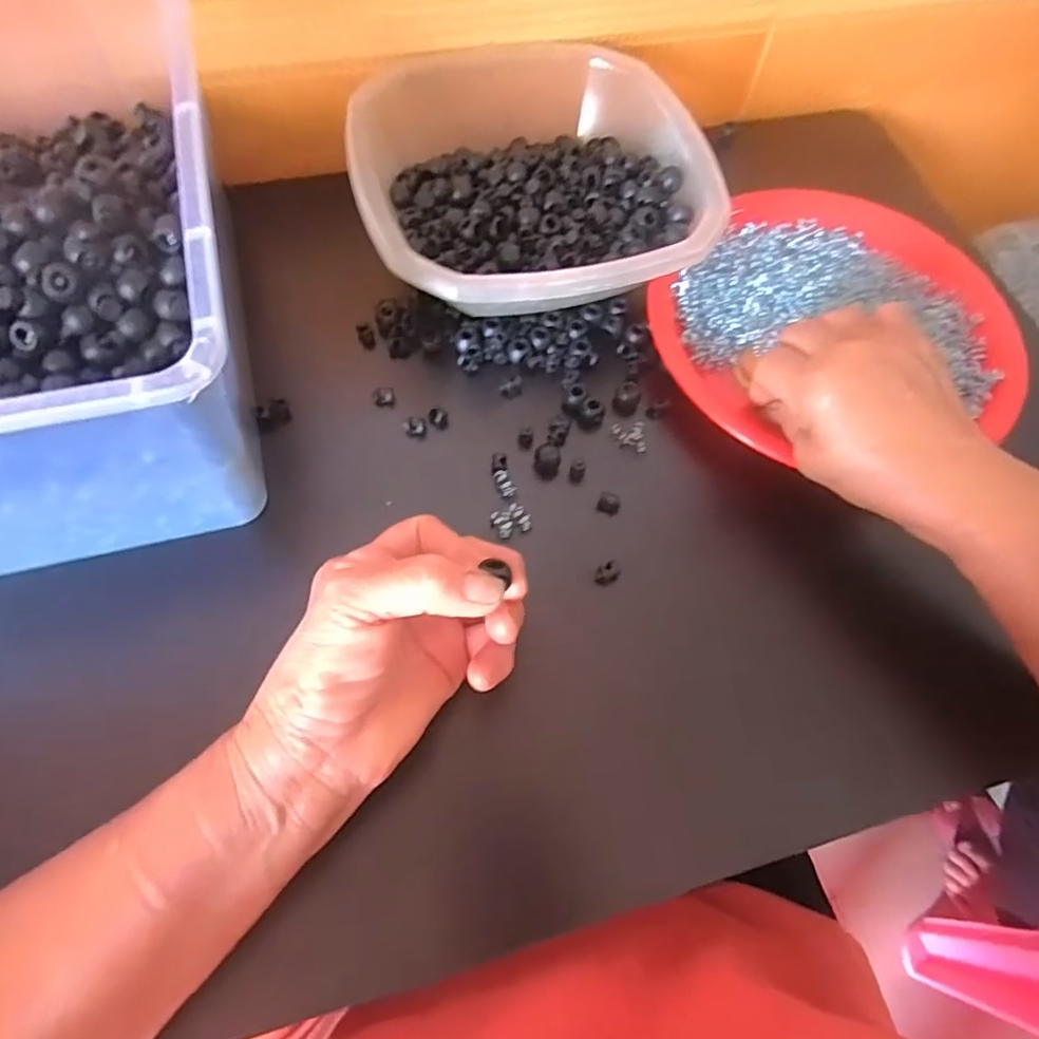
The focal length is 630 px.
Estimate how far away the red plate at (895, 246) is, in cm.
39.9
